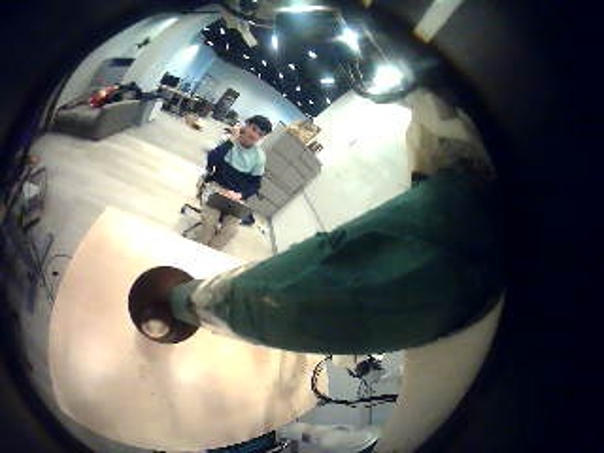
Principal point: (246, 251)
In camera coordinates, the spot at (316, 187) has a depth of one hundred eighty-five centimetres.
The spot at (159, 306) lies at roughly seventeen centimetres from the camera.
Looking through the camera, the spot at (193, 246) is about fifty-four centimetres away.
In this image, the depth of the spot at (178, 350) is roughly thirty-two centimetres.
Looking at the spot at (287, 236) and the spot at (202, 127), the one further back is the spot at (202, 127).
Looking through the camera, the spot at (282, 210) is about two hundred thirty-four centimetres away.
